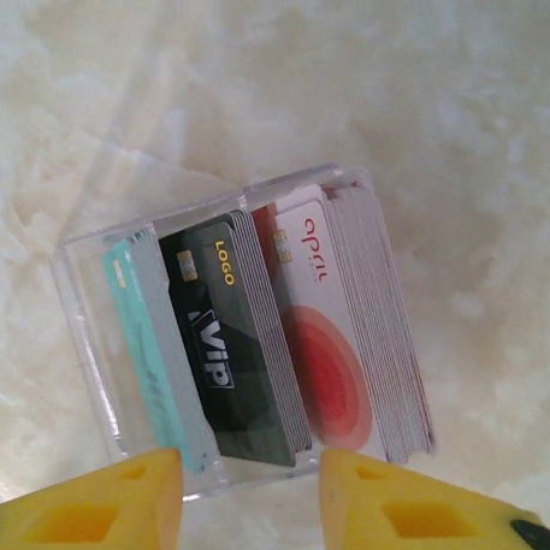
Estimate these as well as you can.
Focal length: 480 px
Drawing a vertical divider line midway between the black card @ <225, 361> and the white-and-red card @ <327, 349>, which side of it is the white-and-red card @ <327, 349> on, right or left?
right
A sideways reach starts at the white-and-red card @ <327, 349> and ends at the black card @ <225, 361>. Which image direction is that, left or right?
left
